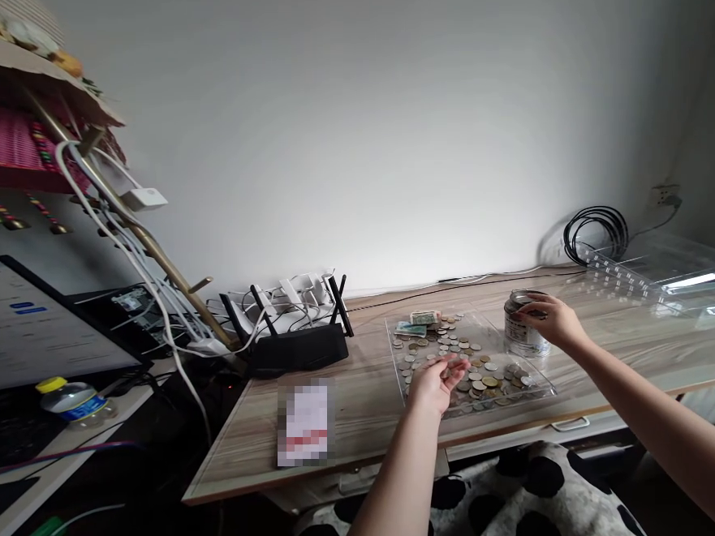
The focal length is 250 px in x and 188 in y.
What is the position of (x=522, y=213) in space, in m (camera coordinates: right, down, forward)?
(0.777, -0.344, 1.083)

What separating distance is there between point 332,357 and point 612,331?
0.641 m

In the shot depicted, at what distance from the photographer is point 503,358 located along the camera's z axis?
0.480 meters

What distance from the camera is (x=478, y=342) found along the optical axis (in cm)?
54.1

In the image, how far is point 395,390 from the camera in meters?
0.466

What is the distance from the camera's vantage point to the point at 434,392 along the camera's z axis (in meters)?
0.360

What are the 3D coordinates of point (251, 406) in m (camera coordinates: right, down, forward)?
(-0.196, 0.350, 0.523)

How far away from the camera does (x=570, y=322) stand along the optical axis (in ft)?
1.106

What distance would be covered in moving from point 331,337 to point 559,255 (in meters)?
0.927

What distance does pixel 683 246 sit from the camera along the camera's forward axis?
2.302 feet

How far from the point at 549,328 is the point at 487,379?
0.180 m

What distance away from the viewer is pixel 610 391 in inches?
10.72

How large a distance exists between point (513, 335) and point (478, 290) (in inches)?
14.26

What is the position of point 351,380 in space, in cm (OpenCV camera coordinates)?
(-1.0, 30.1, 51.7)

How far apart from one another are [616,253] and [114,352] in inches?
60.65

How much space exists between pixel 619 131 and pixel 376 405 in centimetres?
127.5

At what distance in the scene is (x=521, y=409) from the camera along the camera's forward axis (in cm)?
36.7

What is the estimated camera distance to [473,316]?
0.642m
